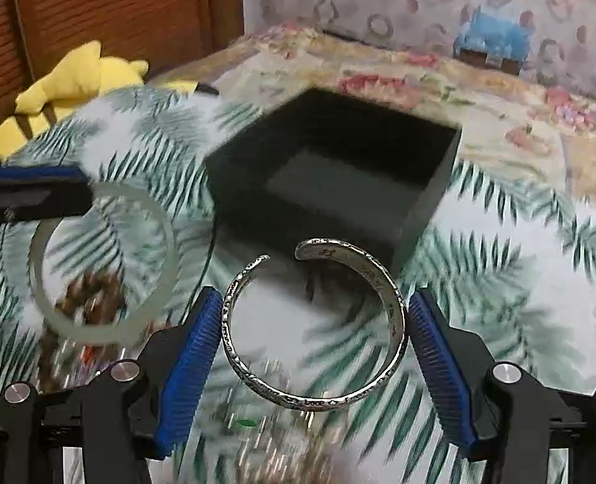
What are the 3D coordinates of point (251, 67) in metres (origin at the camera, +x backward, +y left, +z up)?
(-1.118, 0.150, 0.539)

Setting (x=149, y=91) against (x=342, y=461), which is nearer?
(x=342, y=461)

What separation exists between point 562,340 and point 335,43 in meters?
1.38

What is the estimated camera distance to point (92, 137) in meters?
0.37

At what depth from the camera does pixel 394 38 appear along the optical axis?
6.090ft

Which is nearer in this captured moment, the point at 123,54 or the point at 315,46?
the point at 123,54

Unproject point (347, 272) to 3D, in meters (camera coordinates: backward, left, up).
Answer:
(-0.219, -0.028, -0.017)

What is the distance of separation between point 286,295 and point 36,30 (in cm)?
97.7

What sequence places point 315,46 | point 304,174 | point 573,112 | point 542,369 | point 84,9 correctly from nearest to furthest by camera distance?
point 542,369 < point 304,174 < point 84,9 < point 573,112 < point 315,46

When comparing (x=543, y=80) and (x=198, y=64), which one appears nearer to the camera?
(x=198, y=64)

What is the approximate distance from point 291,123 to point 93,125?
25.0 centimetres

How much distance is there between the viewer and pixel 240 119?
374 millimetres

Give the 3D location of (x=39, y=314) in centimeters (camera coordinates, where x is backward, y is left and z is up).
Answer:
(-21.5, 17.2, -5.3)

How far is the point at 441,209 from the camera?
0.896ft

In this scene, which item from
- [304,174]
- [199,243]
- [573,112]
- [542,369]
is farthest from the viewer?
[573,112]

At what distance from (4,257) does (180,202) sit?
6.31 inches

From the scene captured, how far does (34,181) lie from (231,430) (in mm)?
142

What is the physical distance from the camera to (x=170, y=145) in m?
0.35

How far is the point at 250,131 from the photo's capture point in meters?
0.26

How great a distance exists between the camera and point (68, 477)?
0.15 metres

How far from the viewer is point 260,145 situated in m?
0.27

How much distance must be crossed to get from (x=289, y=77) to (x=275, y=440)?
3.744 feet

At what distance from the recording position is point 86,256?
250 mm
